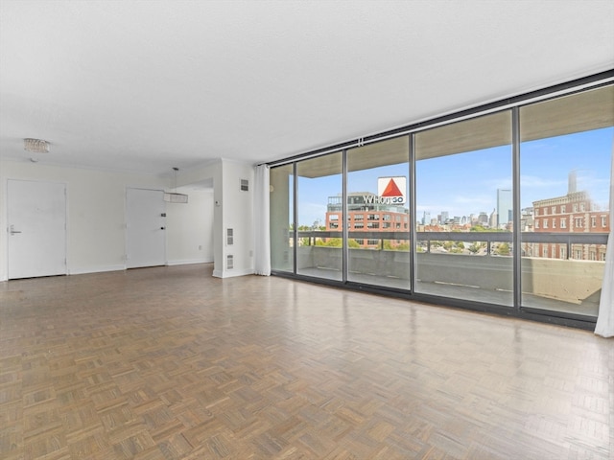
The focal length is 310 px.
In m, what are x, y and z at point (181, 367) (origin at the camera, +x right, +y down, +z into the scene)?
(-0.96, 1.06, 2.35)

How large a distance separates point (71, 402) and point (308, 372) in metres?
1.50

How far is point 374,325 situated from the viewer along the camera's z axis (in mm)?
3340

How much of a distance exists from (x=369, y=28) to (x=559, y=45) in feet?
5.42

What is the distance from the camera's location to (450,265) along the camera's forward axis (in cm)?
432

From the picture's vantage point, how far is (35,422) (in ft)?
5.50

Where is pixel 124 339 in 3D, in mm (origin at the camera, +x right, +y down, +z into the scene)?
(-1769, 1063, 2959)

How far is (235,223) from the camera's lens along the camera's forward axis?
22.6ft

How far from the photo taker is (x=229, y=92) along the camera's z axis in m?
3.40

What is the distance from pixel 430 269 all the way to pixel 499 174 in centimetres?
155

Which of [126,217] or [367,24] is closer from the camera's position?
[367,24]

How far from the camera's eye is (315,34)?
2365 mm

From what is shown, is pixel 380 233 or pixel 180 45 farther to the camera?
pixel 380 233

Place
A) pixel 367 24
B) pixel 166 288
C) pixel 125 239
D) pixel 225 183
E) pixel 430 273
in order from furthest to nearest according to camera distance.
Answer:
1. pixel 125 239
2. pixel 225 183
3. pixel 166 288
4. pixel 430 273
5. pixel 367 24

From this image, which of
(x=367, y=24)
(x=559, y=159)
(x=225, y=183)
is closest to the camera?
(x=367, y=24)

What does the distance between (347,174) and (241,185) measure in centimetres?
268

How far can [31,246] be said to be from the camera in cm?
684

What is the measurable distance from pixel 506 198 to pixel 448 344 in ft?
6.78

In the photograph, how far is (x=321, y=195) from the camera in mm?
6109

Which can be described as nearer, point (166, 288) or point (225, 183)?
point (166, 288)

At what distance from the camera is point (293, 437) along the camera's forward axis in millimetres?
1551

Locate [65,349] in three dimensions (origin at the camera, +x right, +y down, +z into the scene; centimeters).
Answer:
(-216, 107, 273)

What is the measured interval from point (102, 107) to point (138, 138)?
1370 mm
